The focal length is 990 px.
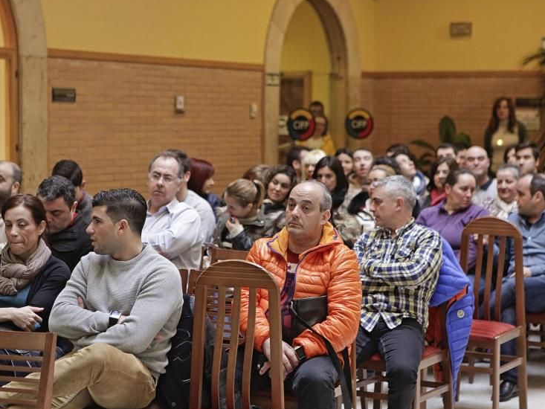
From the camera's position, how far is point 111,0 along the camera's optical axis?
9579mm

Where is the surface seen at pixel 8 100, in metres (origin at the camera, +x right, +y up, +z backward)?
(-2.30, 0.91, -8.55)

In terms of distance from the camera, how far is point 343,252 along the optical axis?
4316 mm

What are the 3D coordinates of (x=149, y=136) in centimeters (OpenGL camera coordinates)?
(-127, 70, -1017)

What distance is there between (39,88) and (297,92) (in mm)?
6509

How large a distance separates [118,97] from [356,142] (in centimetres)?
557

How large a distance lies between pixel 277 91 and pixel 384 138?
310cm

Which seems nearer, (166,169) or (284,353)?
(284,353)

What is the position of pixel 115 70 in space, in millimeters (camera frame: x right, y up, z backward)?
(-1542, 1319, -9681)

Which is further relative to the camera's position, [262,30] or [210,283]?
[262,30]

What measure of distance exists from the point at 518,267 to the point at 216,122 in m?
6.12

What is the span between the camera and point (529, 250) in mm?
6362

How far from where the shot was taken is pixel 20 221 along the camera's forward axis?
4358 millimetres

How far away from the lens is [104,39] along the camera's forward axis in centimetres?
953

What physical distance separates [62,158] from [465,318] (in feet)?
16.7

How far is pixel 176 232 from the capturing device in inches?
223

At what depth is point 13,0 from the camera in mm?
8403

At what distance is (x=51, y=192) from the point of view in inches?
202

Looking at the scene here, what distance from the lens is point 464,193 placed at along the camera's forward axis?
6473 millimetres

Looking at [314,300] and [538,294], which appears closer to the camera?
[314,300]

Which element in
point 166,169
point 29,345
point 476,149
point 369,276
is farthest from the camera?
point 476,149

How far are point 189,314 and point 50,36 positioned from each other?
546 cm

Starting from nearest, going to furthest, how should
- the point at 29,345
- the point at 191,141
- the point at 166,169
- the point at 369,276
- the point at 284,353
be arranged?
the point at 29,345 → the point at 284,353 → the point at 369,276 → the point at 166,169 → the point at 191,141
